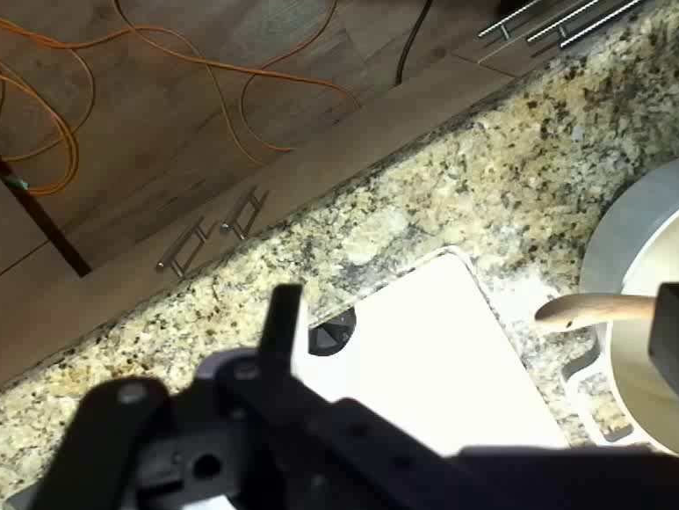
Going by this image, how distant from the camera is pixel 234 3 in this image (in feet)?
4.284

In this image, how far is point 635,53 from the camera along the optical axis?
1.609 feet

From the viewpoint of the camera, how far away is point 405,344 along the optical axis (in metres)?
0.606

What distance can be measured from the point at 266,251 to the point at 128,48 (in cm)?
97.0

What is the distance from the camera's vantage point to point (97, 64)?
1359 millimetres

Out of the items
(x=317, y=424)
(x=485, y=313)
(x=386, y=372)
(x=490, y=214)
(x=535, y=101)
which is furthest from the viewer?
(x=386, y=372)

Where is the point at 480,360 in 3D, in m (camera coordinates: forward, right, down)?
(0.604, 0.133, 0.100)

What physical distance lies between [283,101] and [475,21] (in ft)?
1.401

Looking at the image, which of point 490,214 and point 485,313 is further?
point 485,313

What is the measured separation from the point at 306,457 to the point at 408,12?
4.312 feet

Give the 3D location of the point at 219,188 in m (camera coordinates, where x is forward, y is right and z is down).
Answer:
(1.428, -0.264, -0.146)

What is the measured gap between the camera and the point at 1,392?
61.2 centimetres

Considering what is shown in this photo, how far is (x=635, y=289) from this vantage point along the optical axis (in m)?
0.546

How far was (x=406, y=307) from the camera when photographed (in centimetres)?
58.9

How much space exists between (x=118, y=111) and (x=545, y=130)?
1102 millimetres

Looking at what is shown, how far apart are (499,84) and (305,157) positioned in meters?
0.444

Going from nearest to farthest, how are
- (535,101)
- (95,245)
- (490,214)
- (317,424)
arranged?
(317,424)
(535,101)
(490,214)
(95,245)

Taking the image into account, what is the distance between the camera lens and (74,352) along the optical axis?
0.596m

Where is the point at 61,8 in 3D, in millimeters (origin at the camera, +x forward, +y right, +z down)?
(1325, -564, -501)

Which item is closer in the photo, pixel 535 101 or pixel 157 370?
pixel 535 101

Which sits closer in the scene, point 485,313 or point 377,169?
point 377,169

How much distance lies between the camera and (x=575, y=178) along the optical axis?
1.724 feet

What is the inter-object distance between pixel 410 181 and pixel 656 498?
45.5 centimetres
